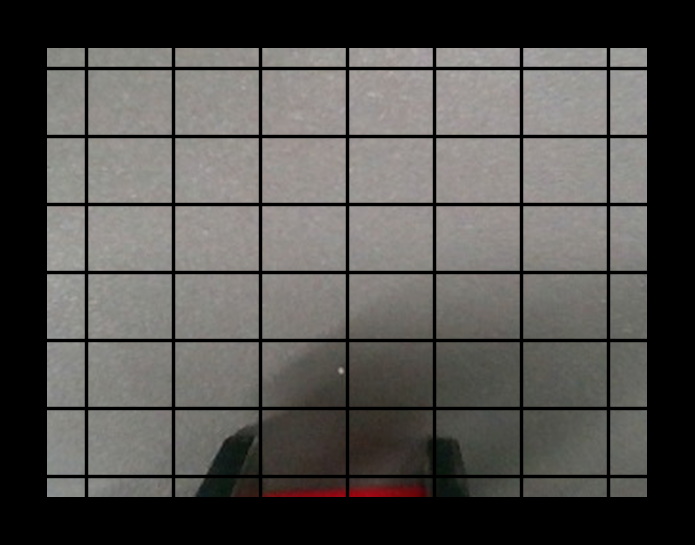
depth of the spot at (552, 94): 13.9 centimetres
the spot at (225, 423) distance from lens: 15.5 centimetres
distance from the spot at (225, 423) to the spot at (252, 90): 6.8 centimetres
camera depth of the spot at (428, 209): 14.5 centimetres
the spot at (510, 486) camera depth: 15.4 centimetres
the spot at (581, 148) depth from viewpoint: 14.1 centimetres
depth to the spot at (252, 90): 14.3 centimetres
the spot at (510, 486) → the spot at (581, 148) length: 7.0 centimetres
